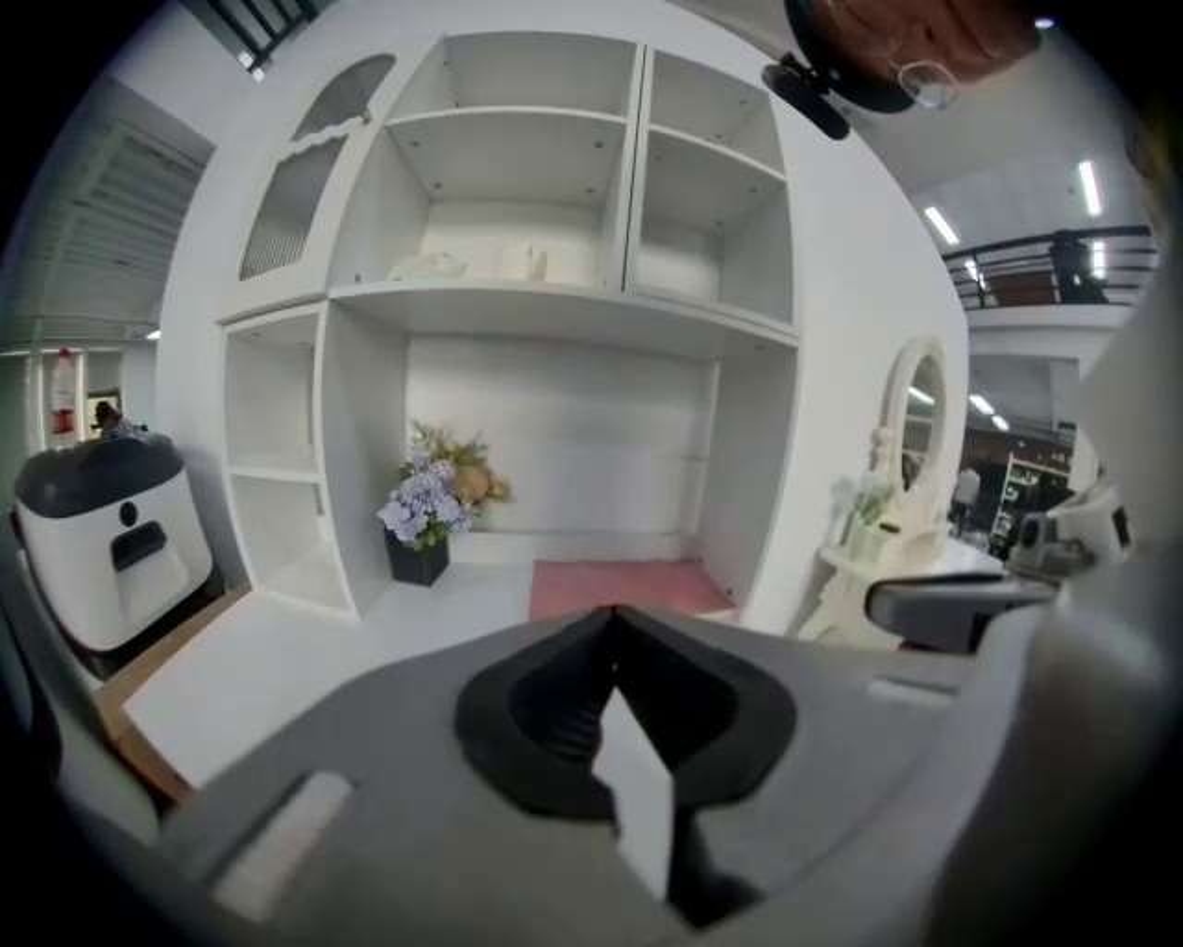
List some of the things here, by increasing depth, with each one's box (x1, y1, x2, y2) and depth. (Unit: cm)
flower bouquet: [379, 422, 508, 586]; 40.6 cm
black flower pot: [383, 529, 449, 586]; 46.1 cm
pink mat: [529, 560, 734, 621]; 50.8 cm

